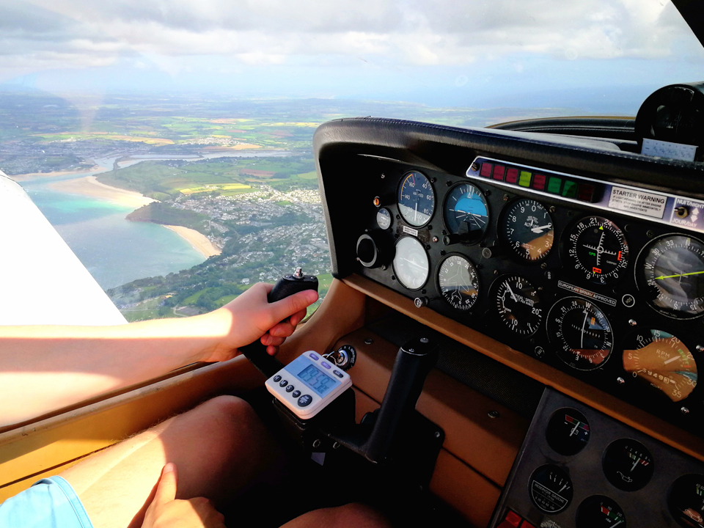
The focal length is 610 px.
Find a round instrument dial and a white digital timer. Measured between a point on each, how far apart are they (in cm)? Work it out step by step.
Round instrument dial: pixel (580, 333), depth ≈ 63.6 cm
White digital timer: pixel (308, 384), depth ≈ 63.8 cm
Difference in the image plane ≈ 29.0 cm
Depth difference = 63.8 - 63.6 = 0.2 cm
Straight-line distance = √(difference in the image plane² + depth difference²) = √(29.0² + 0.2²) = 29.0 cm
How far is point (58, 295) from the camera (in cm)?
95.4
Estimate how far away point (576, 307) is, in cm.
63.7
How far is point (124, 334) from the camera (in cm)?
67.9
